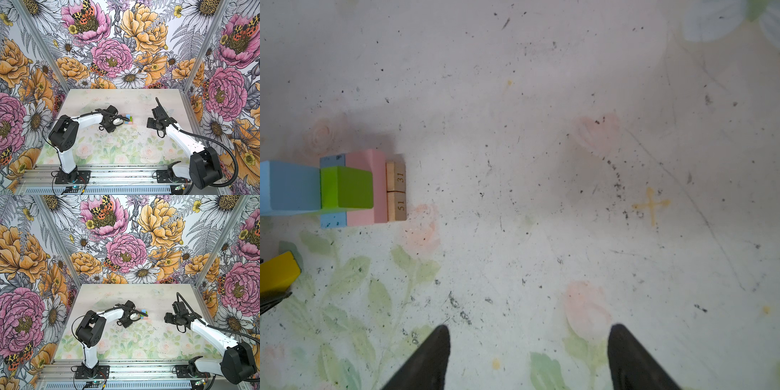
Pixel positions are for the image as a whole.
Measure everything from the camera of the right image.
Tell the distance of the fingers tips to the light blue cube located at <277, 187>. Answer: Approximately 0.177 meters
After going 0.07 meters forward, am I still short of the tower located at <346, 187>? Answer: Yes
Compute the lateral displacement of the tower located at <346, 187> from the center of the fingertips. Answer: Left: 0.134 meters
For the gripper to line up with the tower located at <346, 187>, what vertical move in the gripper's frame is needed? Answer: Up: 0.015 meters
